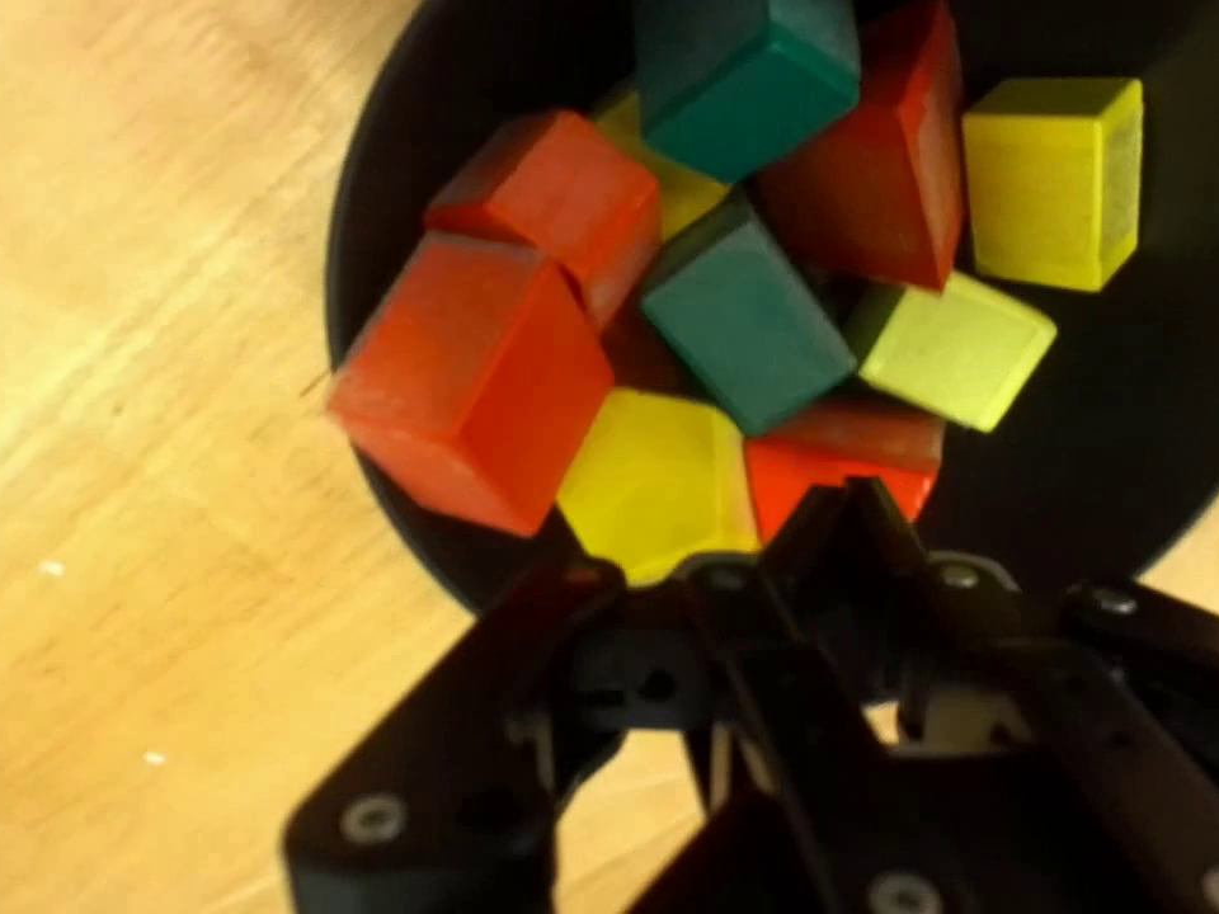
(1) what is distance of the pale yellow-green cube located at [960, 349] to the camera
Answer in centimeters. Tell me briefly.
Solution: Maybe 19.6 centimetres.
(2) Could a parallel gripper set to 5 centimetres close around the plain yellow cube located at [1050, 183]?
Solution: yep
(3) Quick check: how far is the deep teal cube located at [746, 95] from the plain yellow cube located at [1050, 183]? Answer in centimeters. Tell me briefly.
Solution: Straight line: 6.4 centimetres.
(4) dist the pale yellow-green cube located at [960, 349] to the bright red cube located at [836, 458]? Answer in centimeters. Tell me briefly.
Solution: It's about 3.5 centimetres.
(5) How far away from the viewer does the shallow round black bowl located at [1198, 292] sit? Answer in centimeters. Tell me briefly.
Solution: I'd say 18.2 centimetres.
